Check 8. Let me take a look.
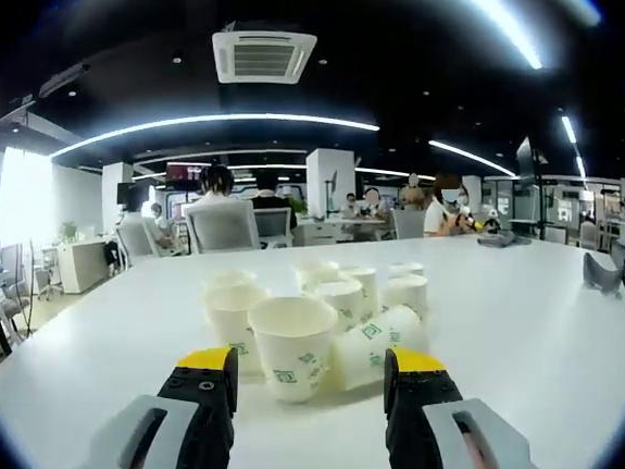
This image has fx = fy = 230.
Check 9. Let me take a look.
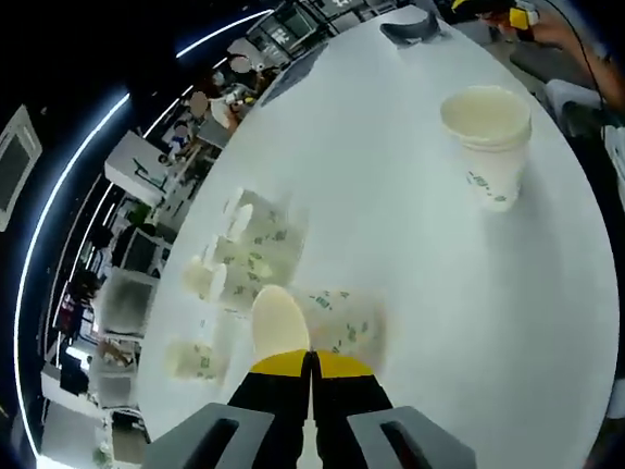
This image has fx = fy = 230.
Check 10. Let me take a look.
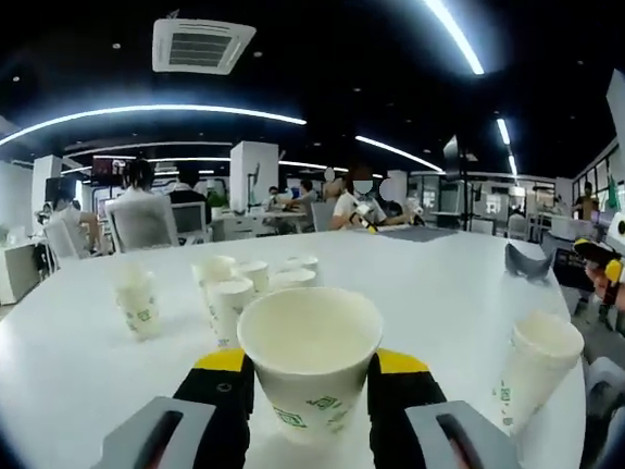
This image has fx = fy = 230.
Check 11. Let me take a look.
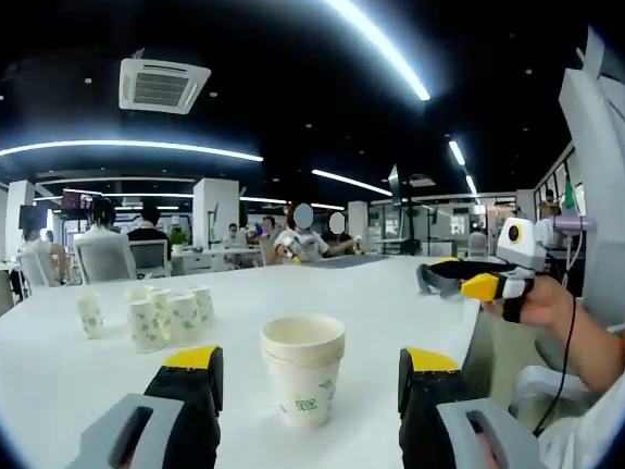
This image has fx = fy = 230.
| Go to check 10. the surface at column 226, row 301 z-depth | 21.6 centimetres |
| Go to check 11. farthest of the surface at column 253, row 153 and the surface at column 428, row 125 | The surface at column 253, row 153 |
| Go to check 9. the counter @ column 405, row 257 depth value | 20.6 centimetres |
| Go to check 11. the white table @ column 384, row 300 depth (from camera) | 59.3 centimetres |
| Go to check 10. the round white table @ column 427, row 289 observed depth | 42.9 centimetres |
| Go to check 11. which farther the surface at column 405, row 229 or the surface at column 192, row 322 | The surface at column 405, row 229 |
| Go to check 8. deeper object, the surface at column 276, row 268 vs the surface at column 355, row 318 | The surface at column 276, row 268 |
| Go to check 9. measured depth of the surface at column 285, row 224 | 29.7 centimetres |
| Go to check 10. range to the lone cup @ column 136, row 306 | 21.4 centimetres |
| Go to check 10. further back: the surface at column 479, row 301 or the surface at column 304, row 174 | The surface at column 304, row 174 |
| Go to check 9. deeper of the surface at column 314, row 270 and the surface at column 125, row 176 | The surface at column 125, row 176 |
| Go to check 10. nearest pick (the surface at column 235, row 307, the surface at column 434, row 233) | The surface at column 235, row 307 |
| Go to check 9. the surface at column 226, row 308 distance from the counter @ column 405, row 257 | 20.0 centimetres |
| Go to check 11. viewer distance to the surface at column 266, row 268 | 131.5 centimetres |
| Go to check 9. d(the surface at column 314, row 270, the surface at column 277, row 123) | 58.3 centimetres |
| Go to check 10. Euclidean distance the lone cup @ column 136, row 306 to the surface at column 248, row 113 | 407.8 centimetres |
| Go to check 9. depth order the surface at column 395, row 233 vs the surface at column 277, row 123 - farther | The surface at column 277, row 123 |
